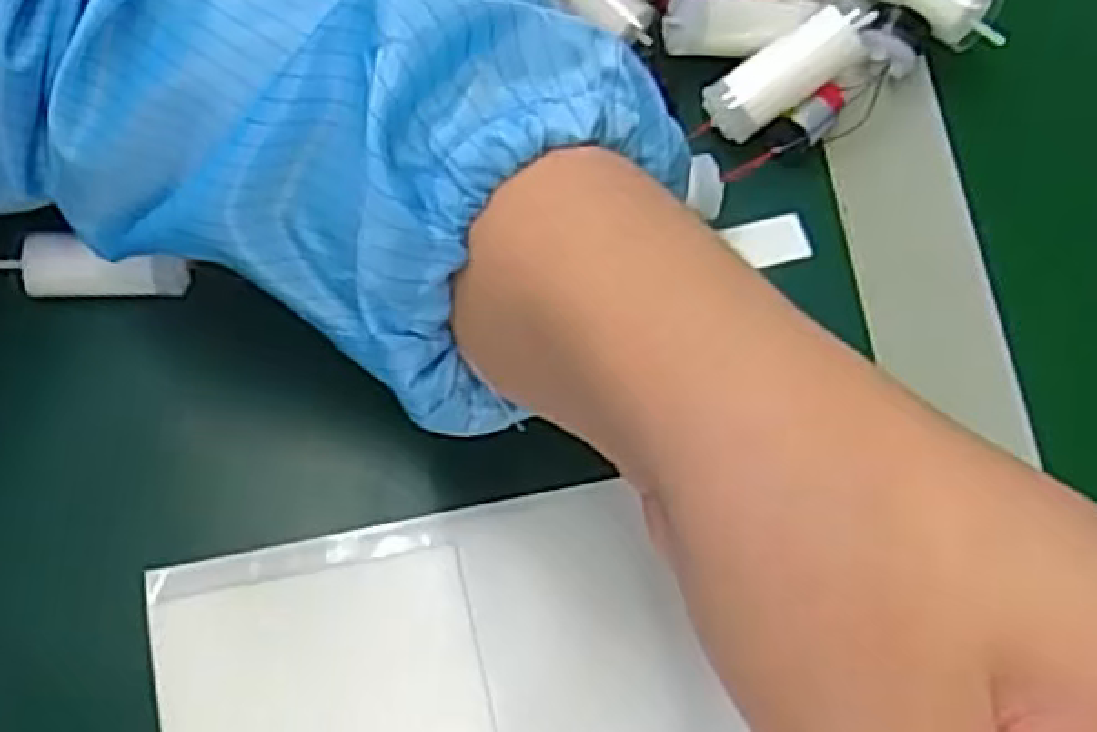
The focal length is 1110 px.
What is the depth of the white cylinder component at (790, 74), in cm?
35.0
